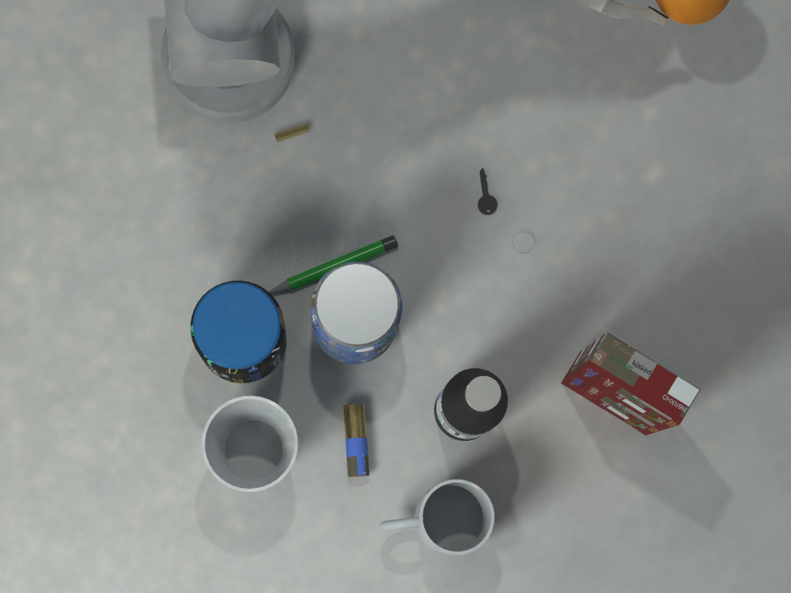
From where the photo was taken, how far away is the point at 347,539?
1887mm

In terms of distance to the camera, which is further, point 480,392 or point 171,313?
point 171,313

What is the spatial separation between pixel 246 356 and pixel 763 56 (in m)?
0.623

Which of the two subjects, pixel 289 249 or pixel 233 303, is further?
pixel 289 249

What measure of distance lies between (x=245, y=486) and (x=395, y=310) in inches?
8.54

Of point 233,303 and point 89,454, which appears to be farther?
point 89,454

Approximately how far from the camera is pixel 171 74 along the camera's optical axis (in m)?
1.762

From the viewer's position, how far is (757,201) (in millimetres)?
1945

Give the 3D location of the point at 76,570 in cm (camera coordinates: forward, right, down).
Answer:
(187.4, -30.9, 26.6)

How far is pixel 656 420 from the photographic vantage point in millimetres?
1781

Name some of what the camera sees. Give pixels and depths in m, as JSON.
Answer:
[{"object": "jar", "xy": [355, 312], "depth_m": 1.765}, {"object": "key", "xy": [486, 198], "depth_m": 1.931}]

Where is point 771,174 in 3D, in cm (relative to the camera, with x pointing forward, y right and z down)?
(194.9, 37.9, -12.4)

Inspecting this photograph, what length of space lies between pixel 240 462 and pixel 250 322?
18.1 cm

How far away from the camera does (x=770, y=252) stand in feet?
6.362

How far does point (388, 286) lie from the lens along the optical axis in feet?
5.803

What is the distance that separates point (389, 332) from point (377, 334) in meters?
0.018

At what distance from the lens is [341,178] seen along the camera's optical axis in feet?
6.338

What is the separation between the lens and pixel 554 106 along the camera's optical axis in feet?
6.395
